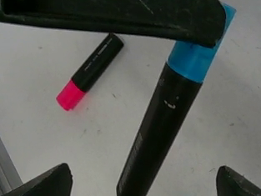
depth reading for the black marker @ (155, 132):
0.139 m
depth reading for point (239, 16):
0.309 m
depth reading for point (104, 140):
0.367 m
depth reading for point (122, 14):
0.124 m
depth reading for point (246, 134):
0.276 m
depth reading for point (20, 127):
0.459 m
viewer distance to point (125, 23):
0.124 m
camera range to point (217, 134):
0.291 m
